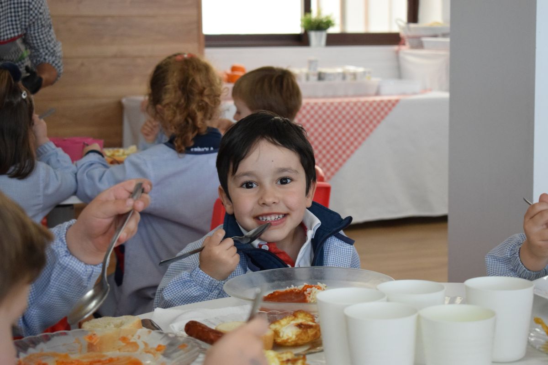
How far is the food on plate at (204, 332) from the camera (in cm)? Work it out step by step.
Opposite edges: (184, 325), (219, 339)
True span ~ 4.4 cm
Span in pixels = sqrt((219 - 184)**2 + (339 - 325)**2) = 38 px
Focal length ~ 1170 px
Distance = focal length * true span / span in pixels = 1170 * 4.4 / 38 = 135.5 cm
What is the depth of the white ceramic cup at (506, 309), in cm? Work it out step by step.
Opposite edges: (498, 276), (498, 362)
True span ~ 9.4 cm
Span in pixels = 362 - 276 = 86 px
Distance = focal length * true span / span in pixels = 1170 * 9.4 / 86 = 127.9 cm
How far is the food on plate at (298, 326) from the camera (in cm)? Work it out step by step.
Opposite edges: (273, 337), (319, 325)
True span ~ 5.5 cm
Span in pixels = sqrt((319 - 273)**2 + (337 - 325)**2) = 48 px
Distance = focal length * true span / span in pixels = 1170 * 5.5 / 48 = 134.1 cm
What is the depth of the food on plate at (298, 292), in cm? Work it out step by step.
Opposite edges: (263, 300), (325, 286)
True span ~ 8.4 cm
Span in pixels = sqrt((325 - 263)**2 + (300 - 286)**2) = 64 px
Distance = focal length * true span / span in pixels = 1170 * 8.4 / 64 = 153.6 cm
